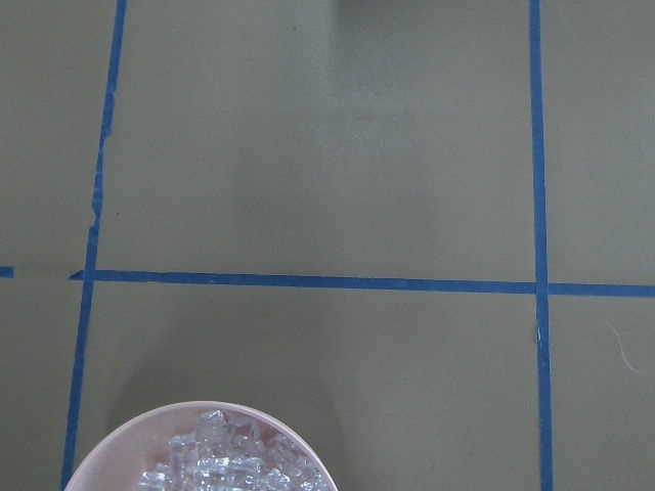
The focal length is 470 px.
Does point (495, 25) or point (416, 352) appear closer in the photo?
point (416, 352)

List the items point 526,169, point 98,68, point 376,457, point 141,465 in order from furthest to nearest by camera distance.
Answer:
point 98,68, point 526,169, point 376,457, point 141,465

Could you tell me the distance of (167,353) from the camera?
1.377 ft

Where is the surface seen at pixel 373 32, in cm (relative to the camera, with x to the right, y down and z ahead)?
(4.3, -20.4, 45.6)

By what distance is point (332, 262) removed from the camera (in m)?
0.425

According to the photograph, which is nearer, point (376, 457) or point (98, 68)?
point (376, 457)

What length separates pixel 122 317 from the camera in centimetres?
42.6

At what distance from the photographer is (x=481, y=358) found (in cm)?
40.8

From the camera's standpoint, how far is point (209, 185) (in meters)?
0.440

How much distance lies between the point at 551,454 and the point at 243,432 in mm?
256

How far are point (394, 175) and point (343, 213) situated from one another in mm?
59

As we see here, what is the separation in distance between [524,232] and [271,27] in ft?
1.011

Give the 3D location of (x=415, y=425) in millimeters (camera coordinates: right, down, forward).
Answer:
(73, 154, 402)

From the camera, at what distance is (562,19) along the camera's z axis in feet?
1.474

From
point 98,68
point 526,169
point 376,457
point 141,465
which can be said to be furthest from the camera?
point 98,68

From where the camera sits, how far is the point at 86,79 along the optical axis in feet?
1.514

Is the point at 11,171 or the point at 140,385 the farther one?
the point at 11,171

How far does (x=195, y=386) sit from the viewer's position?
0.414m

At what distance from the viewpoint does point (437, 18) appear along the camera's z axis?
0.455 m

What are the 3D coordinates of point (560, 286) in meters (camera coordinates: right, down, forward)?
(0.203, 0.038, 0.414)

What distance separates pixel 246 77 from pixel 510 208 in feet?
0.904

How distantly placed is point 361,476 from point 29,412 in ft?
0.976

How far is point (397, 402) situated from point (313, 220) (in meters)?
0.175
